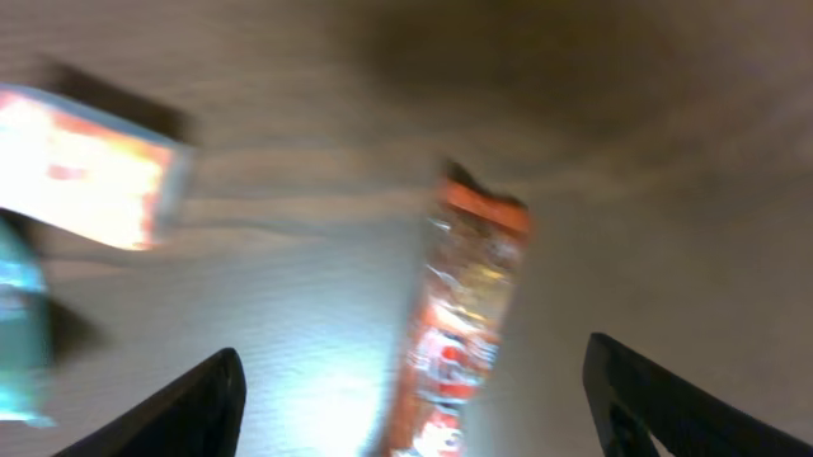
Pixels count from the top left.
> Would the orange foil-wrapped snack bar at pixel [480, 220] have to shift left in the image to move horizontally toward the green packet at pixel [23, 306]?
yes
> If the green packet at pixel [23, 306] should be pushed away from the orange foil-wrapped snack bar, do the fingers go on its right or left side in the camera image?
right
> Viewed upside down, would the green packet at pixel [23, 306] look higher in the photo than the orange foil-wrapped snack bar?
yes
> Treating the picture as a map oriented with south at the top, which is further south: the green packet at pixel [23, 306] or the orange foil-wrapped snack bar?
the orange foil-wrapped snack bar
